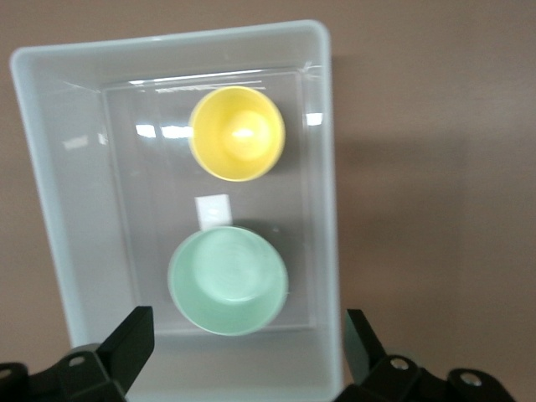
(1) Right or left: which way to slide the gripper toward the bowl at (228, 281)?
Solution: left
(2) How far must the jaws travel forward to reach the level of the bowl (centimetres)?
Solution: 21.6
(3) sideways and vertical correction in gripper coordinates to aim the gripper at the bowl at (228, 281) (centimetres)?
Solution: 4.0 to the left, then 4.8 down
